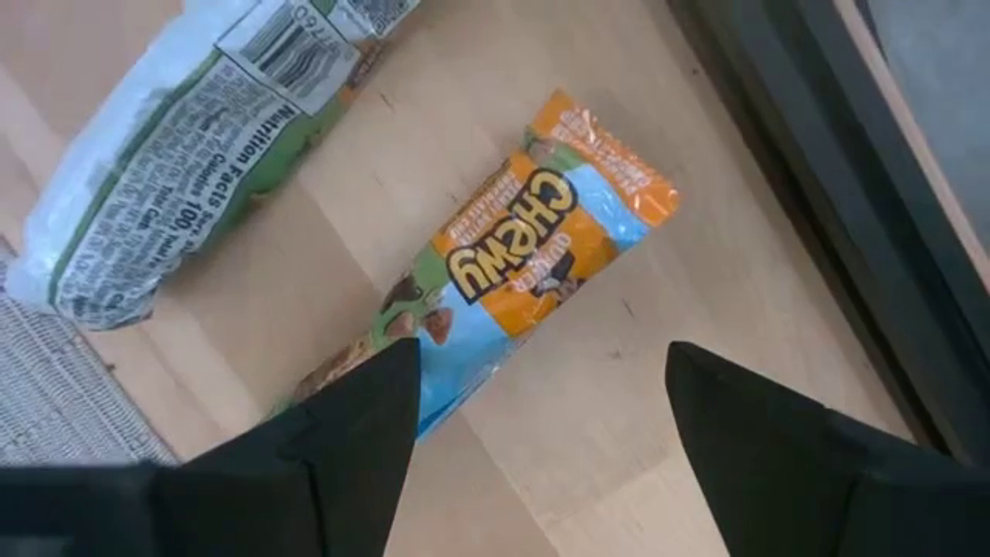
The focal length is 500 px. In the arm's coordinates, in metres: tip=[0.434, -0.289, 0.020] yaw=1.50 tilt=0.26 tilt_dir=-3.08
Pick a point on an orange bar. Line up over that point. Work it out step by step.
Orange bar: at (532, 254)
Spot straight below the gripper: (538, 341)
Error right in the image: about -0.003 m
Error up in the image: about 0.023 m
Image right, in the arm's axes = (cos(yaw), sin(yaw)) = (cos(1.50), sin(1.50)) = (0.071, 0.997)
Image up, in the arm's axes = (-sin(yaw), cos(yaw)) = (-0.997, 0.071)
Move = error right * image right + error up * image up = -0.003 * (0.071, 0.997) + 0.023 * (-0.997, 0.071) = (-0.023, -0.001) m
New position = tip + move = (0.434, -0.289) + (-0.023, -0.001) = (0.411, -0.290) m
Distance to move = sqrt((-0.023)^2 + (-0.001)^2) = 0.023 m
Lined up already (within 0.02 m)? 0.023 >= 0.02, so no
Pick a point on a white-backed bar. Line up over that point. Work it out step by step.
White-backed bar: at (184, 155)
Spot straight below the gripper: (538, 341)
Error right in the image: about -0.074 m
Error up in the image: about 0.043 m
Image right, in the arm's axes = (cos(yaw), sin(yaw)) = (cos(1.50), sin(1.50)) = (0.071, 0.997)
Image up, in the arm's axes = (-sin(yaw), cos(yaw)) = (-0.997, 0.071)
Move = error right * image right + error up * image up = -0.074 * (0.071, 0.997) + 0.043 * (-0.997, 0.071) = (-0.048, -0.071) m
New position = tip + move = (0.434, -0.289) + (-0.048, -0.071) = (0.386, -0.360) m
Distance to move = sqrt((-0.048)^2 + (-0.071)^2) = 0.086 m
Lined up already (within 0.02 m)? 0.086 >= 0.02, so no
